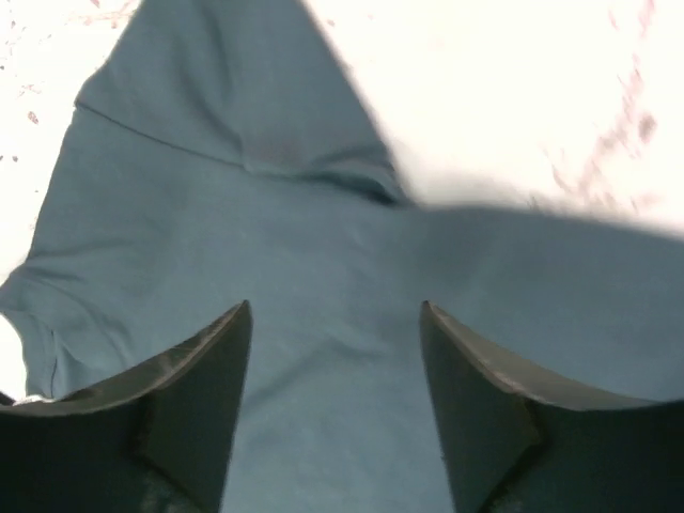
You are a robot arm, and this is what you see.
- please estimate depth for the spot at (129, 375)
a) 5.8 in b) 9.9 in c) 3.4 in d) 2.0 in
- c)
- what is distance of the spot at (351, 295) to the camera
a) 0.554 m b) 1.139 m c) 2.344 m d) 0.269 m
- d)
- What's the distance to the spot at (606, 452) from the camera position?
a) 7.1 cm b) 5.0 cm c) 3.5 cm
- b)
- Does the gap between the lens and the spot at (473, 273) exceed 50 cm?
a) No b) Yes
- a)
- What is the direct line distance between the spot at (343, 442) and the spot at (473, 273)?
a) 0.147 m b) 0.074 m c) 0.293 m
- a)
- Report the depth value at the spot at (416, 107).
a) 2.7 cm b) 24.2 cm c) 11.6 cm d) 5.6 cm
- b)
